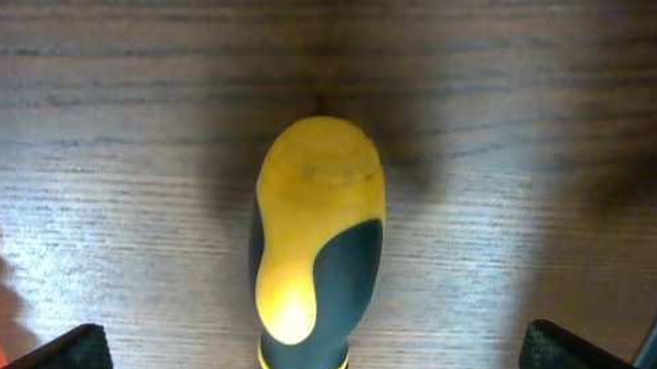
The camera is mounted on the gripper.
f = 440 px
> distance from camera to the point at <405, 293> in cm? Answer in JSON.
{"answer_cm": 12.7}
> Need the farther of the point at <143, 337> and the point at <550, 333> from the camera. Answer in JSON.
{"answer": "point at <143, 337>"}
> What is the depth value of the point at <426, 40> in cm? Answer in JSON.
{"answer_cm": 9.7}
> Which is farther out, the point at <430, 97> or the point at <442, 354>? Answer in JSON.
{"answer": "point at <442, 354>"}
> How far do you reckon the point at <143, 337> is from the point at <426, 40> in cm? Answer in JSON.
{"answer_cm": 11.8}
